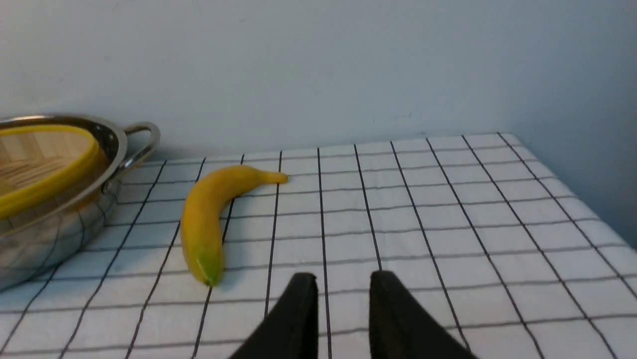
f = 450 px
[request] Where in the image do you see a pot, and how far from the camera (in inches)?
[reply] (50, 235), 14.1 inches
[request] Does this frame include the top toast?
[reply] No
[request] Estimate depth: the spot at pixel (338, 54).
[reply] Approximately 19.6 inches
